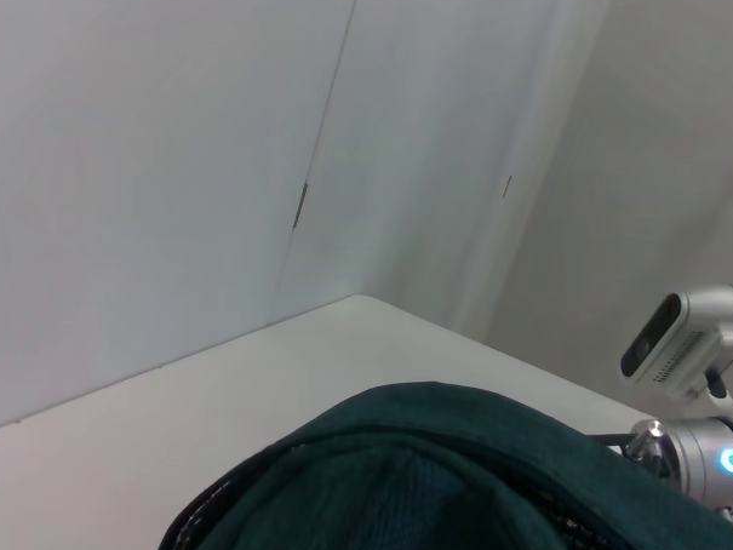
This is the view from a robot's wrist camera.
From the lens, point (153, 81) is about 42.8 centimetres away.
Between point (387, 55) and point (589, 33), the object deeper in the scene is point (589, 33).
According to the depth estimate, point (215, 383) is 57.1 centimetres from the camera.
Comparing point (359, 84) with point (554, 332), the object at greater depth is point (554, 332).
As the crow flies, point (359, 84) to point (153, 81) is 26.0 centimetres.
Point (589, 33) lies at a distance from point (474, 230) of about 50.3 centimetres.
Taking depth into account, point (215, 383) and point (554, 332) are 121.2 centimetres apart.
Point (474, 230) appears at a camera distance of 122.1 centimetres.
